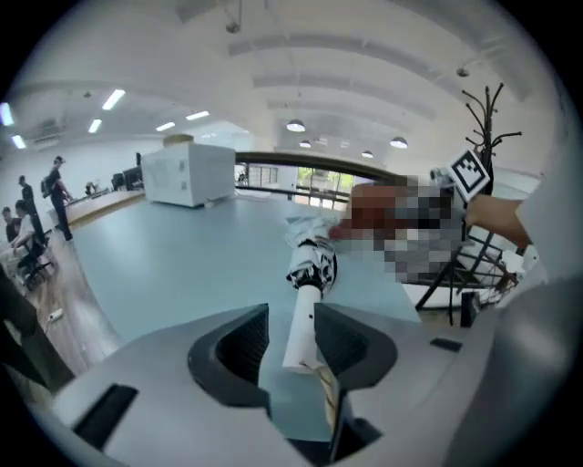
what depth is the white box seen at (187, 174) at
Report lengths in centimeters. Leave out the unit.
43.3
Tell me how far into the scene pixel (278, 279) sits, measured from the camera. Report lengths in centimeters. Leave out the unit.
23.3
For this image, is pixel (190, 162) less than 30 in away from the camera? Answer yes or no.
Yes.
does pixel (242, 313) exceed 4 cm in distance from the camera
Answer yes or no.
Yes.
